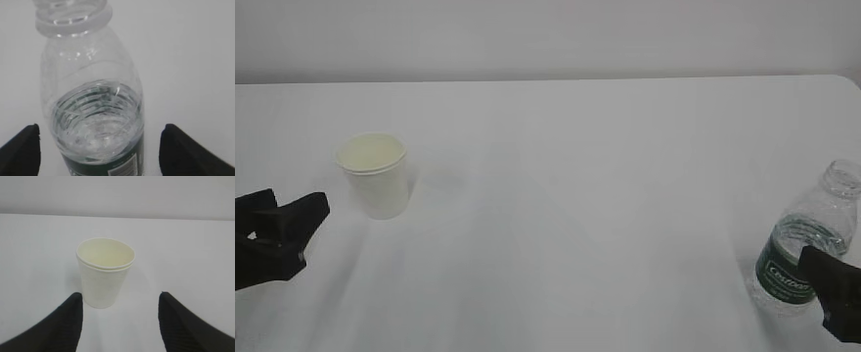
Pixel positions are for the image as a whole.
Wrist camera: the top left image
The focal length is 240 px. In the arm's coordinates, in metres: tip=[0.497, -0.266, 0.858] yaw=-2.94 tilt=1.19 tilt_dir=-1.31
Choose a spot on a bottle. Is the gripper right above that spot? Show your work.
Bottle: at (93, 72)
Spot straight below the gripper: (100, 140)
Error right in the image ≈ -0.018 m
Error up in the image ≈ 0.161 m
Image right, in the arm's axes = (cos(yaw), sin(yaw)) = (cos(-2.94), sin(-2.94)) = (-0.980, -0.200)
Image up, in the arm's axes = (-sin(yaw), cos(yaw)) = (0.200, -0.980)
Move = error right × image right + error up × image up = -0.018 × (-0.980, -0.200) + 0.161 × (0.200, -0.980) = (0.050, -0.154) m
New position = tip + move = (0.497, -0.266) + (0.050, -0.154) = (0.547, -0.420) m
Distance to move = √(0.050² + (-0.154)²) = 0.162 m
Lined up (within 0.02 m)? 0.162 ≥ 0.02, so no
